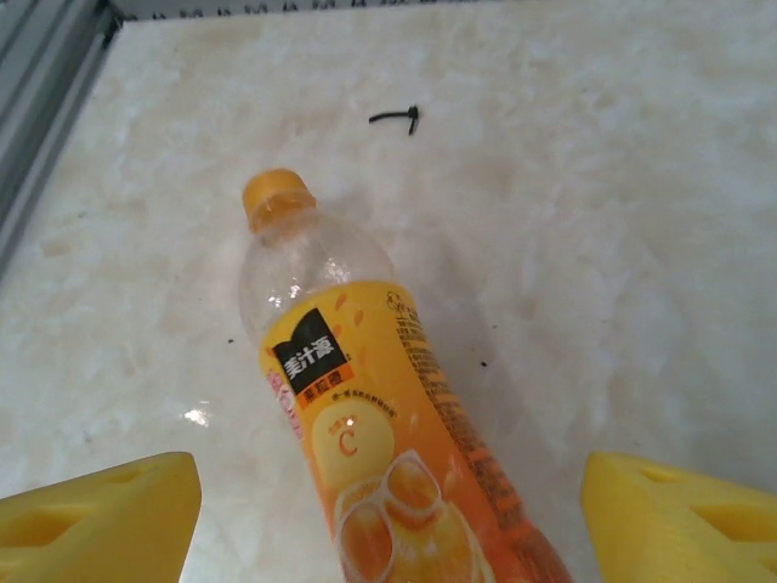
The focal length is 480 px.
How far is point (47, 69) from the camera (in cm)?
34.1
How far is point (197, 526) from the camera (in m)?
0.186
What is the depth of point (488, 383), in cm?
20.5
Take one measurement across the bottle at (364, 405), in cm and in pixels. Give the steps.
Real size ≈ 5.1 cm
Opposite edges: (301, 442), (438, 364)
Size in pixels = sqrt((438 - 301)^2 + (442 - 364)^2) = 158 px
